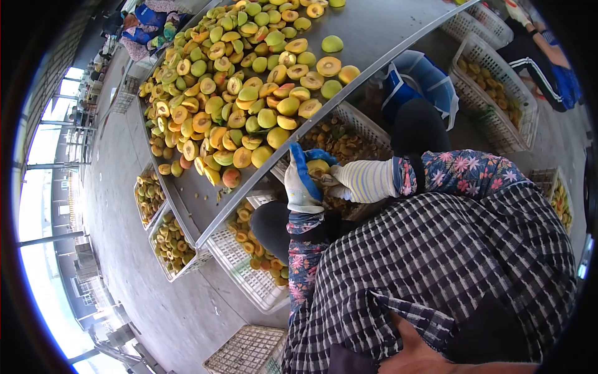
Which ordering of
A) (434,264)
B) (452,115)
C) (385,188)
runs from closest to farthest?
1. (434,264)
2. (385,188)
3. (452,115)

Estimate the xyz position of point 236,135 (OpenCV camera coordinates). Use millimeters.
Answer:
(-208, -164, 523)

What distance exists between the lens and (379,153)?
766 mm

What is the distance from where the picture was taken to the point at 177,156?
69.7cm

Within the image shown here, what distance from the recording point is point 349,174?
0.33m

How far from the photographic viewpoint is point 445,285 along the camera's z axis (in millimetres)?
137

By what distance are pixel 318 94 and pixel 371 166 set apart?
0.30m

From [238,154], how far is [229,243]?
0.60 metres

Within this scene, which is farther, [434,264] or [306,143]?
[306,143]

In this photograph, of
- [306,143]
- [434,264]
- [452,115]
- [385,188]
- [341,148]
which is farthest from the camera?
[306,143]

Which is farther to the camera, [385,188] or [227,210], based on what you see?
[227,210]

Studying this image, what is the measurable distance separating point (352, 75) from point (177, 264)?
4.327 feet

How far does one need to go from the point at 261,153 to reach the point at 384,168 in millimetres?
334

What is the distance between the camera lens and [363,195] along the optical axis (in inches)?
12.44

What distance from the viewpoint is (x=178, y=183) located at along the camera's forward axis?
0.67 meters

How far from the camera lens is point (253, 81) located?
20.45 inches

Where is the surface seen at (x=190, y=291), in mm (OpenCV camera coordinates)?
(-993, 854, 1254)

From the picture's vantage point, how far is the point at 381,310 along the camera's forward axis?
17.4cm

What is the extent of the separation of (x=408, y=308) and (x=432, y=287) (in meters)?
0.04

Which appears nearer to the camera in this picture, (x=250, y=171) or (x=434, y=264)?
(x=434, y=264)

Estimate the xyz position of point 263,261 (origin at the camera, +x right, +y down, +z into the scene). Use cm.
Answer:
(-22.5, 36.8, 93.9)

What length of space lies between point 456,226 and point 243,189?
487 millimetres

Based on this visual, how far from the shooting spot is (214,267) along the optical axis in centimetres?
117.6
